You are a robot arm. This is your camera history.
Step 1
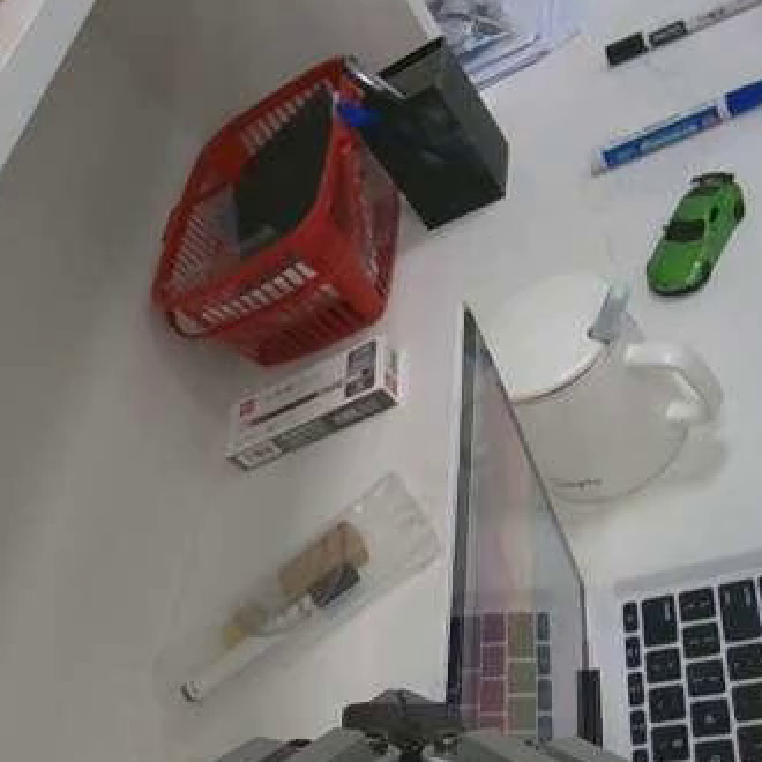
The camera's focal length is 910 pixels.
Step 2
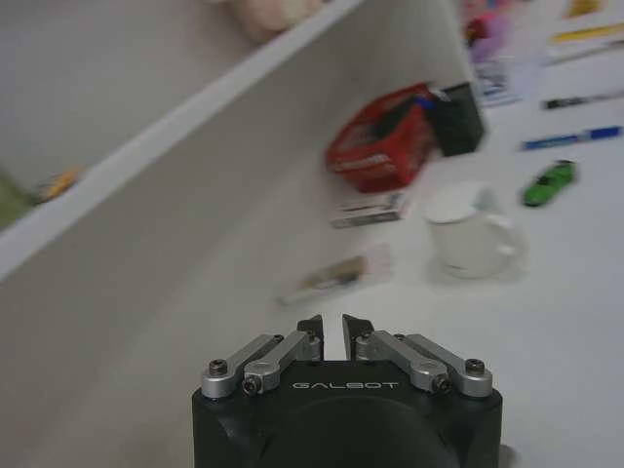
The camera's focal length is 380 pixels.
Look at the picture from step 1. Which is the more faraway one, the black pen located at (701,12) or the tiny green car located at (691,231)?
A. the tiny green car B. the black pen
B

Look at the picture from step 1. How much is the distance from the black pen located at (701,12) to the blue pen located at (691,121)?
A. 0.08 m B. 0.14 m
B

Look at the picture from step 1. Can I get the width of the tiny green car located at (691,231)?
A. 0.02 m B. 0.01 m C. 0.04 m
C

